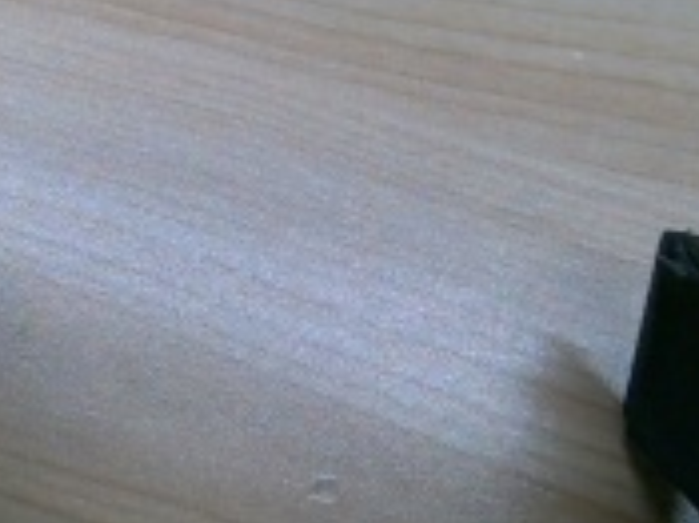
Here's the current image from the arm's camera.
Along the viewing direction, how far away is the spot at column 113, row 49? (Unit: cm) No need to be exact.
12 centimetres or so.
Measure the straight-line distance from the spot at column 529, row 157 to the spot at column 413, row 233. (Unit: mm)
20 millimetres or so.
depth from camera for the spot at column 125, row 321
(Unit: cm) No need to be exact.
Around 10 centimetres.
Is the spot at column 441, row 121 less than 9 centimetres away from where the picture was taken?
No
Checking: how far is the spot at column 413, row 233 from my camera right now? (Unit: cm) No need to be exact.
It's 11 centimetres away.
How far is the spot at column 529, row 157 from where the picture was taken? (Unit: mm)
The depth is 120 millimetres.
